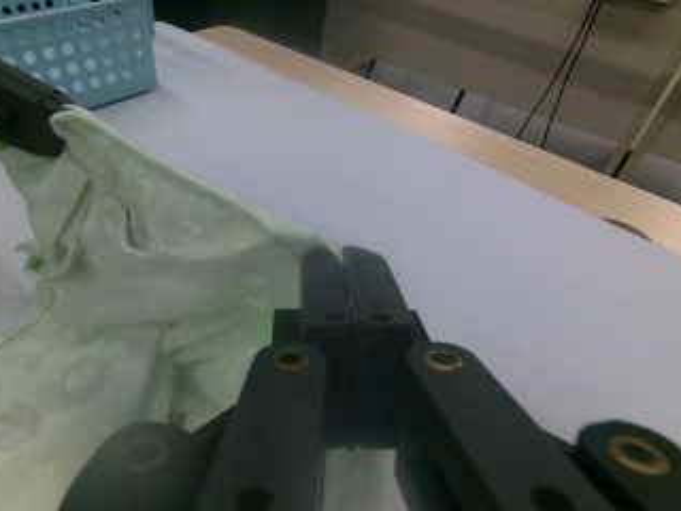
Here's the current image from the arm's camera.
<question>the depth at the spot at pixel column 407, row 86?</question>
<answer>203.5 cm.</answer>
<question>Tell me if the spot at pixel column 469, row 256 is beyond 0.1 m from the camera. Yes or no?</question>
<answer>Yes.</answer>
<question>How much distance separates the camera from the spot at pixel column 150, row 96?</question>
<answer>41.2 cm.</answer>
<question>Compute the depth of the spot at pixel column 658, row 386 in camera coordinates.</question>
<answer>24.2 cm.</answer>
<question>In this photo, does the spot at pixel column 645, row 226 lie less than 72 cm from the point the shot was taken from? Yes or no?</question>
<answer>Yes.</answer>
